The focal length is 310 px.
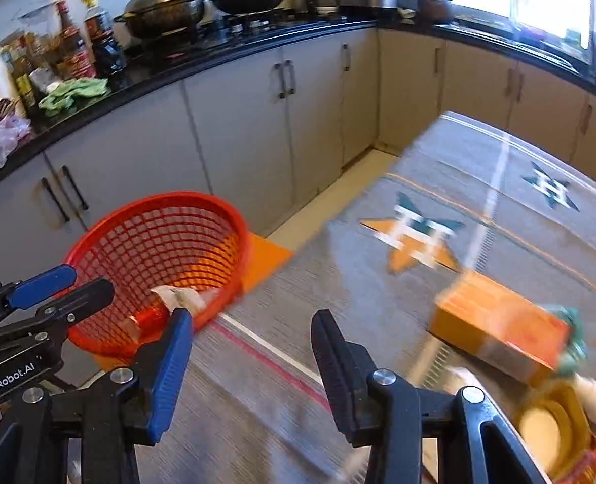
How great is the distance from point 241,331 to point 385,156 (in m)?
1.71

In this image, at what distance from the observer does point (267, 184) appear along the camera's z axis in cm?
115.4

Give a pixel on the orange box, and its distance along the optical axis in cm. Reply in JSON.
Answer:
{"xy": [499, 328], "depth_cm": 17.2}

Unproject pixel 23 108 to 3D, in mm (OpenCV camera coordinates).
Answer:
(-734, -372, 538)

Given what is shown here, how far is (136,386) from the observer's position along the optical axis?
68mm

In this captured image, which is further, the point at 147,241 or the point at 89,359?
the point at 89,359

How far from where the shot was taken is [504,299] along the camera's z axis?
18.8 centimetres

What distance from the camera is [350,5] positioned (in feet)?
4.10

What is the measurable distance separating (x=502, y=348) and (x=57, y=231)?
0.82 meters

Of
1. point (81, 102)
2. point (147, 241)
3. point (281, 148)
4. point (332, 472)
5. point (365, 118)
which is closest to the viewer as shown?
point (332, 472)

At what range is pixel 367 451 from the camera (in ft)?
0.51

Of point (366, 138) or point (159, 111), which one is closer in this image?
point (159, 111)

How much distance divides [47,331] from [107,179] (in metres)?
0.66

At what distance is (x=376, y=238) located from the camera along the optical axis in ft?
0.91

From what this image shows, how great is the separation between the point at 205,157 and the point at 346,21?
3.107 feet

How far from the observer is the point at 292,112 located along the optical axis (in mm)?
1081

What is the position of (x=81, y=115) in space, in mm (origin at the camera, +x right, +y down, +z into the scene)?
(-460, -278, 513)

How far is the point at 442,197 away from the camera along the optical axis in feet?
1.04
